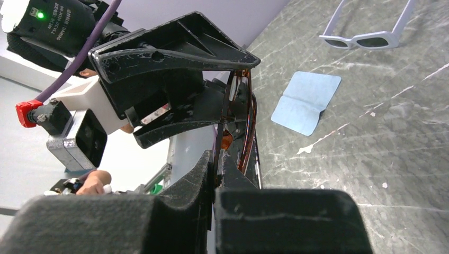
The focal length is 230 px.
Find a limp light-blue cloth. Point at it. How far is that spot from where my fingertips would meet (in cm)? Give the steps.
Where the fingertips would meet: at (219, 154), depth ~ 14.9 cm
Limp light-blue cloth: at (307, 94), depth ~ 49.3 cm
Ahead = object depth - fingertip depth = 49.3 - 14.9 = 34.4 cm
Right of the fingertips ~ 17.6 cm
Down from the fingertips ~ -8.5 cm
Straight-line distance = sqrt(ahead**2 + right**2 + down**2) = sqrt(34.4**2 + 17.6**2 + (-8.5)**2) = 39.6 cm
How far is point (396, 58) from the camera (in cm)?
36.4
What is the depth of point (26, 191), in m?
2.09
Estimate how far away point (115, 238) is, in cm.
2.9
